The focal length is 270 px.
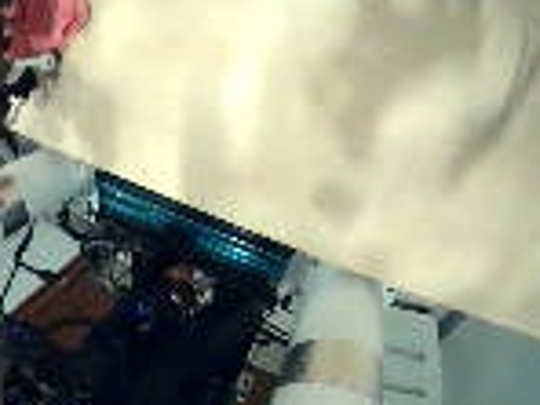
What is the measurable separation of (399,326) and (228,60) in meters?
1.202

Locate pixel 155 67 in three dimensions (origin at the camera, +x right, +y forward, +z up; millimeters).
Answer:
(-103, 223, 128)

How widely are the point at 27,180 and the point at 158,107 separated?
0.231 metres

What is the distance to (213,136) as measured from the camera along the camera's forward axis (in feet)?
0.812

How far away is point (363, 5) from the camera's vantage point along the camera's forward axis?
168 mm

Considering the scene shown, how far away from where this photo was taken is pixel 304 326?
263 mm

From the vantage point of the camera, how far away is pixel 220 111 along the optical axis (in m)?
0.233

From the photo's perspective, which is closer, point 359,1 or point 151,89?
point 359,1

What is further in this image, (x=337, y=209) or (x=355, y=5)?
(x=337, y=209)

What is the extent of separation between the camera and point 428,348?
981 mm

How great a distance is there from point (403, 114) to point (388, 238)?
0.112 meters

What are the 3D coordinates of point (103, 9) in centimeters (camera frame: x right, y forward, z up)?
(-15.4, 19.9, 19.5)

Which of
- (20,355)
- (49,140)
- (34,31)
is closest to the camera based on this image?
(20,355)

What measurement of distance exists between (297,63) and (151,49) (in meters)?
0.135

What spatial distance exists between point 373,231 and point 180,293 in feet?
1.399

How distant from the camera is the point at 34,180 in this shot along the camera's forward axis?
287 millimetres

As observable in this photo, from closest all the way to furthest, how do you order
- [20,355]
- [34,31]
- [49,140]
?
[20,355] < [34,31] < [49,140]

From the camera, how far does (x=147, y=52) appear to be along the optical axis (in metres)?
0.217

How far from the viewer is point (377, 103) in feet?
0.662

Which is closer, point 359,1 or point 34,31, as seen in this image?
point 359,1

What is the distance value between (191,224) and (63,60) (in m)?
0.276

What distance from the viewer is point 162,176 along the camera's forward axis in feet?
0.938

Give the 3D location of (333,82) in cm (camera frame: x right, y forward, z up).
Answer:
(5.2, 20.1, 9.0)
